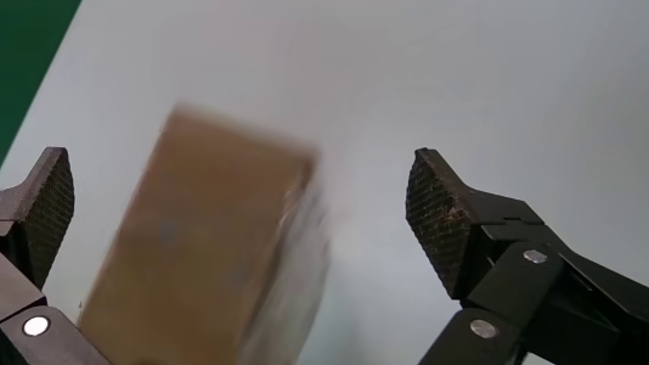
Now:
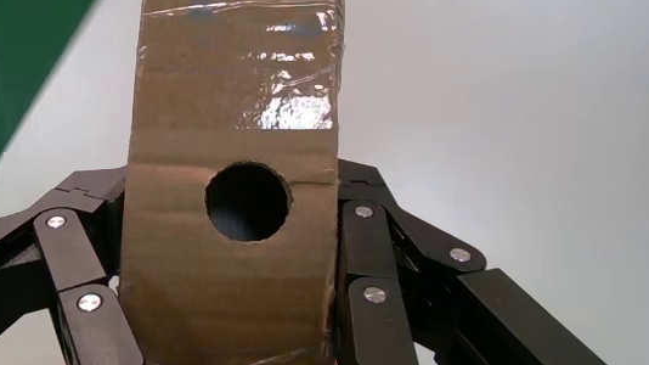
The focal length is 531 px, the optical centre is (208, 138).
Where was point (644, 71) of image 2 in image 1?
[571, 89]
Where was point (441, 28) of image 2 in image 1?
[369, 72]
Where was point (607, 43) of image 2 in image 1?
[531, 66]
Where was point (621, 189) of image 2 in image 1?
[564, 211]
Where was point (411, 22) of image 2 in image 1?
[339, 70]
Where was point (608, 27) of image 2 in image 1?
[530, 50]
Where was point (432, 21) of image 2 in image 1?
[359, 66]
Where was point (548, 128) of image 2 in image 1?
[485, 158]
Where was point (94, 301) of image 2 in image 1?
on the gripper
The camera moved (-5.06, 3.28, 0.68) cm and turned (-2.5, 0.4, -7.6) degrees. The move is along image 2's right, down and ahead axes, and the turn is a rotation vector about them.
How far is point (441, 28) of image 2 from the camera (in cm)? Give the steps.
In image 1: (369, 72)
Lens distortion: small
With the camera's turn undone = (369, 72) rotated by (2.5, -0.4, 7.6) degrees = (375, 70)
Parallax in x = 375 - 441 = -66 px
Pixels from centre = 375 - 208 = 167 px
Depth = (focal length * move right - pixels from centre * move ahead) / parallax = (531 * (-5.06) - 167 * 0.68) / (-66) = (-2686.86 - 113.56) / (-66) = -2800.42 / (-66) = 42.4 cm
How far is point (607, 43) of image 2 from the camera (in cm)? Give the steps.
In image 1: (531, 66)
Lens distortion: small
With the camera's turn undone = (531, 66) rotated by (2.5, -0.4, 7.6) degrees = (536, 86)
Parallax in x = 536 - 607 = -71 px
Pixels from centre = 536 - 208 = 328 px
Depth = (focal length * move right - pixels from centre * move ahead) / parallax = (531 * (-5.06) - 328 * 0.68) / (-71) = (-2686.86 - 223.04) / (-71) = -2909.9 / (-71) = 41.0 cm
